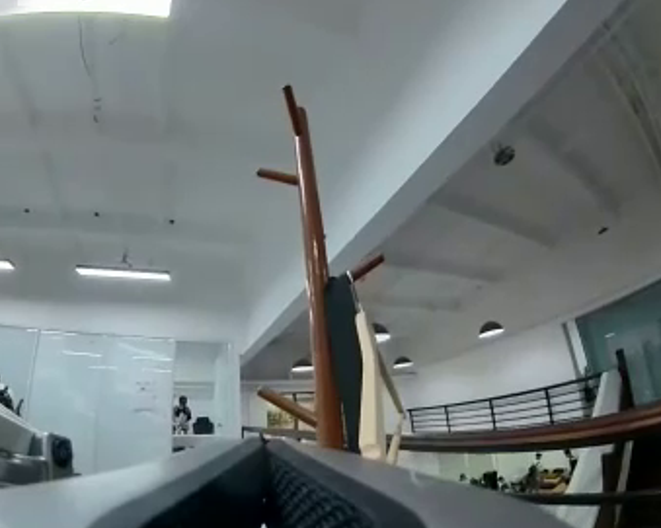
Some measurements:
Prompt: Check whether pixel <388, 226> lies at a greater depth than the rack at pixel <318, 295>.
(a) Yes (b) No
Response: a

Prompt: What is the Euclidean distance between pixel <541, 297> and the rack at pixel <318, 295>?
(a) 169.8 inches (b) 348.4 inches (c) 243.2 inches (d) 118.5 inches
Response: c

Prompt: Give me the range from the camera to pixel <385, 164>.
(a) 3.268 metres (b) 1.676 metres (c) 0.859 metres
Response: b

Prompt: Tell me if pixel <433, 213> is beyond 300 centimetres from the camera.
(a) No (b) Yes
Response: b

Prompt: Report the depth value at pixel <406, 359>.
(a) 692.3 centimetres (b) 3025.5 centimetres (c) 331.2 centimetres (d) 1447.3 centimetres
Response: a

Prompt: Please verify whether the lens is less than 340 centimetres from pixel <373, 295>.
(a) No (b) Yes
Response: a

